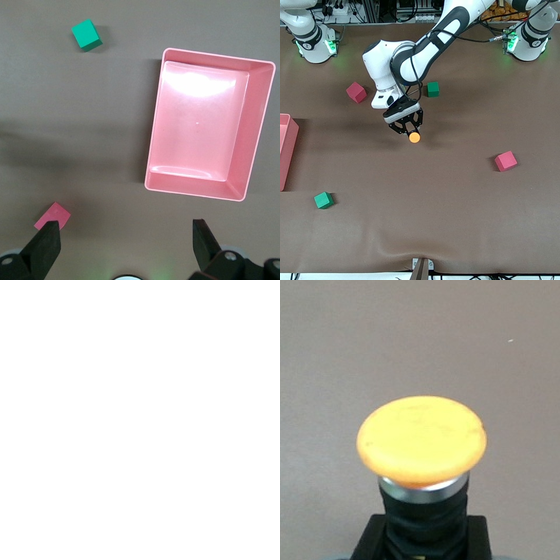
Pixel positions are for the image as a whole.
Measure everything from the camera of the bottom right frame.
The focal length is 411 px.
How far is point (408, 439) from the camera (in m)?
0.119
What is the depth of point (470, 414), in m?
0.128
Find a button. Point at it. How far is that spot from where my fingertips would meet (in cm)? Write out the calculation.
Where the fingertips would meet: pixel (427, 555), depth ≈ 16.4 cm
Button: pixel (423, 460), depth ≈ 11.3 cm
Forward = object depth - fingertip depth = 11.3 - 16.4 = -5.1 cm
Right of the fingertips ≈ 0.2 cm
Down from the fingertips ≈ -4.6 cm
Distance = sqrt(forward^2 + right^2 + down^2) = sqrt((-5.1)^2 + 0.2^2 + (-4.6)^2) = 6.9 cm
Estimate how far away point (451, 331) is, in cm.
37.7
